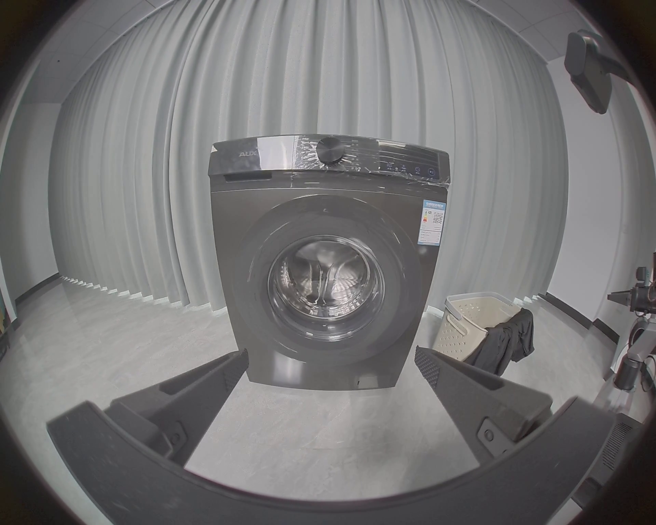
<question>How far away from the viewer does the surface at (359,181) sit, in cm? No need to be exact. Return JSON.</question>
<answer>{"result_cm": 36}</answer>
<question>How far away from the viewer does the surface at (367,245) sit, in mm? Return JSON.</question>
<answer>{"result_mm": 390}</answer>
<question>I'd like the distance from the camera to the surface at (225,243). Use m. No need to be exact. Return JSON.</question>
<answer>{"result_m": 0.42}</answer>
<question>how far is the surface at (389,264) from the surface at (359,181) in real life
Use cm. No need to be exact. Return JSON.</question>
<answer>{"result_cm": 20}</answer>
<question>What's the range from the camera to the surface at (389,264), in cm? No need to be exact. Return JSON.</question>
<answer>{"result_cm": 40}</answer>
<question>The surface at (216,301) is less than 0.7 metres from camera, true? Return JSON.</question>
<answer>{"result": false}</answer>
